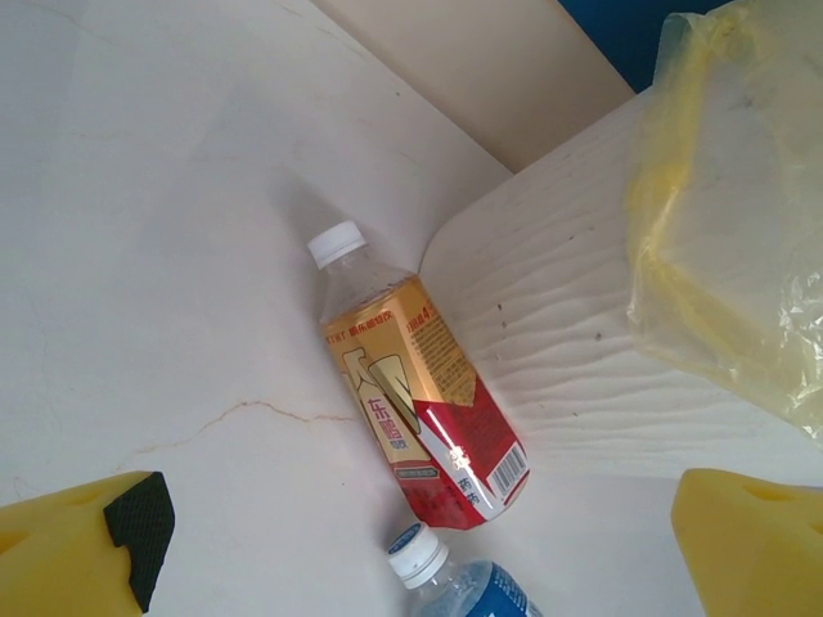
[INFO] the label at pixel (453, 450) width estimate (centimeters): 7
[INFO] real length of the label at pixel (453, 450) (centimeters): 13
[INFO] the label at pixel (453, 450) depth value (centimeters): 26
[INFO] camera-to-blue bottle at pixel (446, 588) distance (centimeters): 26
